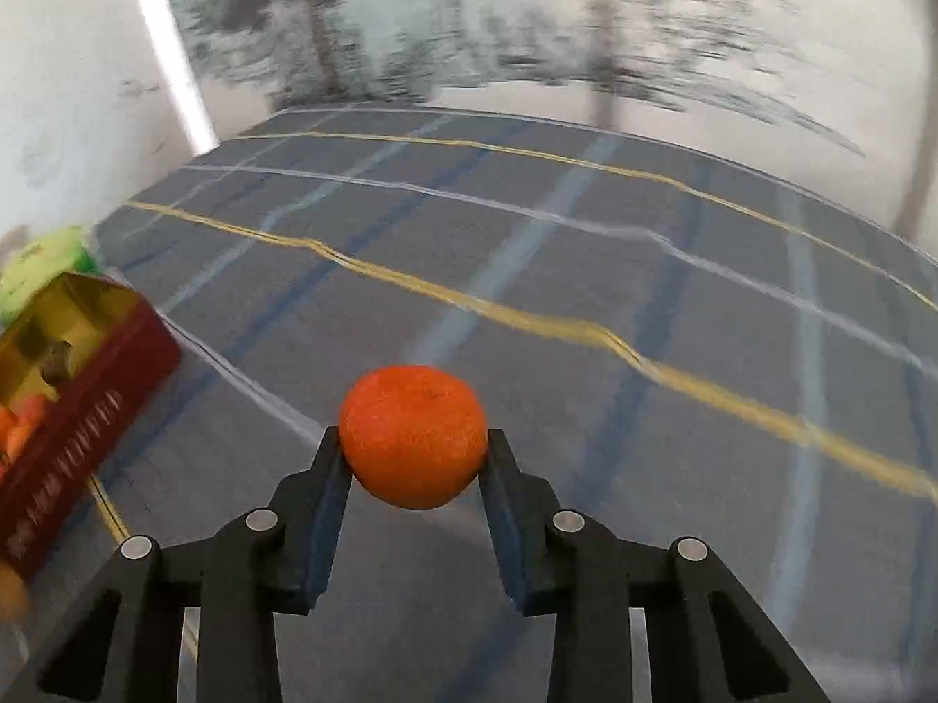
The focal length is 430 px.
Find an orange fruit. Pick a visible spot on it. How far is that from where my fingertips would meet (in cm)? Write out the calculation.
Where the fingertips would meet: pixel (414, 445), depth: about 12.9 cm
Orange fruit: pixel (412, 426), depth: about 9.8 cm
Ahead = object depth - fingertip depth = 9.8 - 12.9 = -3.1 cm
Right of the fingertips: about -0.1 cm
Down from the fingertips: about -1.3 cm
Straight-line distance = sqrt(ahead^2 + right^2 + down^2) = sqrt((-3.1)^2 + (-0.1)^2 + (-1.3)^2) = 3.4 cm
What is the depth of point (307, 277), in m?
0.281
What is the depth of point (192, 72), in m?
0.850
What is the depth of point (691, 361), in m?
0.182
